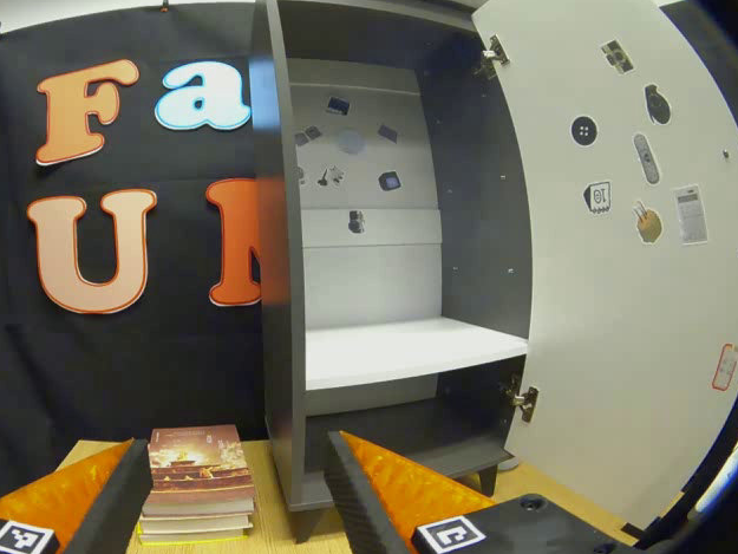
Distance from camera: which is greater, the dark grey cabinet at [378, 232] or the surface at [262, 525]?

The dark grey cabinet at [378, 232], I'd say.

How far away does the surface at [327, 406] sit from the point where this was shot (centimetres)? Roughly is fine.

Depth: 70 centimetres.

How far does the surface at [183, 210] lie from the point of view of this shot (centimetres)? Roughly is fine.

It's roughly 70 centimetres from the lens.

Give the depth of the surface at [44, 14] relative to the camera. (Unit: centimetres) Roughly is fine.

52 centimetres, roughly.

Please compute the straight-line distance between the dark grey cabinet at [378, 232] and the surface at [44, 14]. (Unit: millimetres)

That's roughly 1213 millimetres.

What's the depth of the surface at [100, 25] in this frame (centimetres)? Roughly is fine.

It's about 61 centimetres away.

